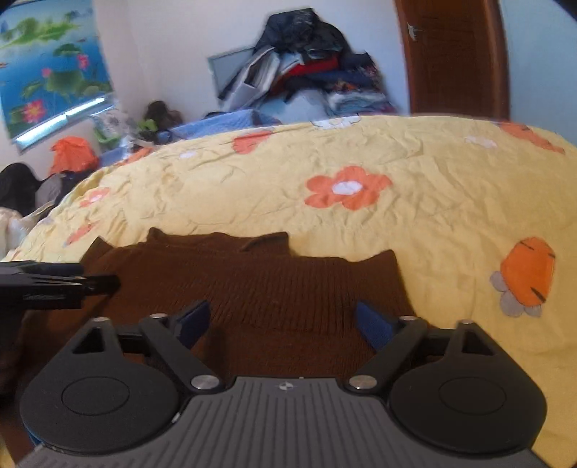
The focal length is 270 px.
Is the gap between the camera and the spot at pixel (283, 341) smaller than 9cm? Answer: no
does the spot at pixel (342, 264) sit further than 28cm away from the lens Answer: no
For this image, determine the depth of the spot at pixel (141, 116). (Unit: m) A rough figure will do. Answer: It's about 2.40m away.
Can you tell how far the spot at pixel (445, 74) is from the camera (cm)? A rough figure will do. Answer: About 163cm from the camera.
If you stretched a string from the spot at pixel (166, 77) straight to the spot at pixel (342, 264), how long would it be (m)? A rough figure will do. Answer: Just about 3.09m.
